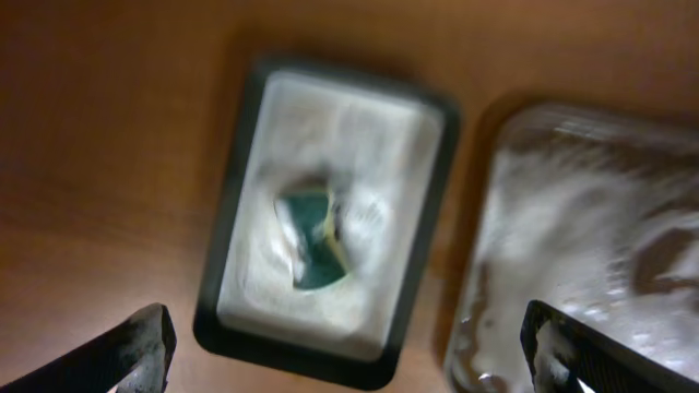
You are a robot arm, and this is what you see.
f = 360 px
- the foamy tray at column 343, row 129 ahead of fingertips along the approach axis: 0.26 metres
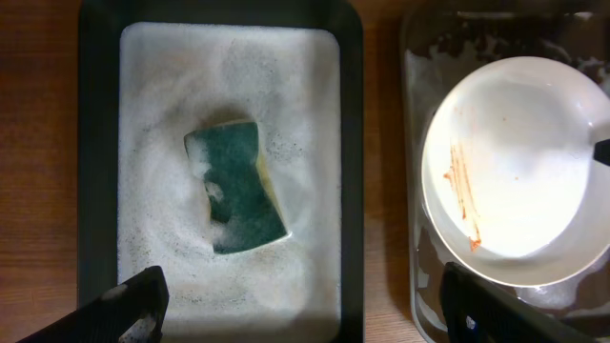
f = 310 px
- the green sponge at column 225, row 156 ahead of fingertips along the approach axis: 0.12 metres
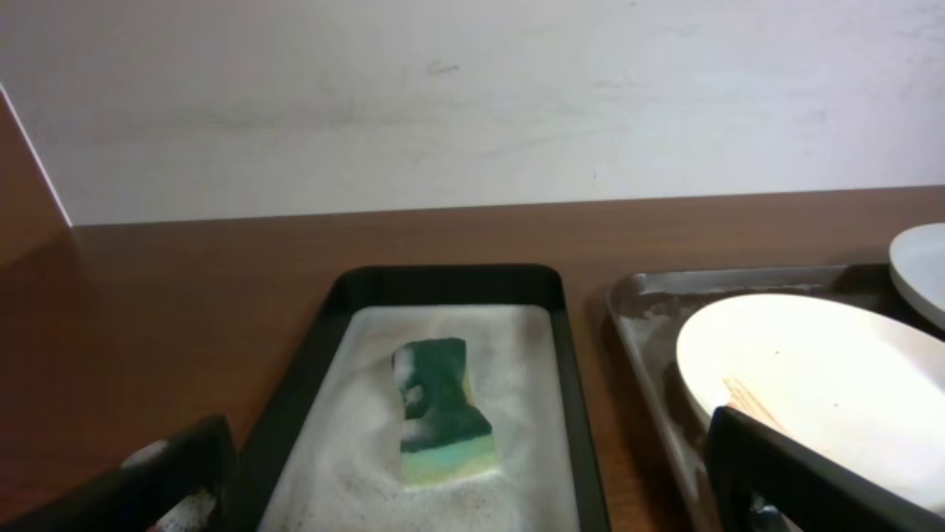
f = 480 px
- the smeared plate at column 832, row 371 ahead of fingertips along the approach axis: 0.20 metres
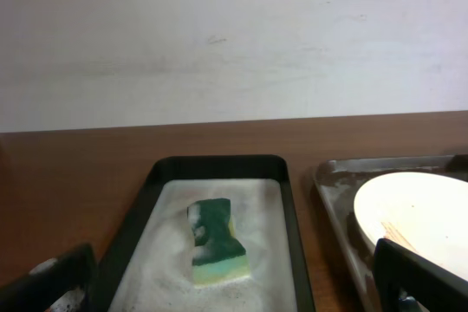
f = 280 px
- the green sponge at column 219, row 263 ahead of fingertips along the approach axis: 0.12 metres
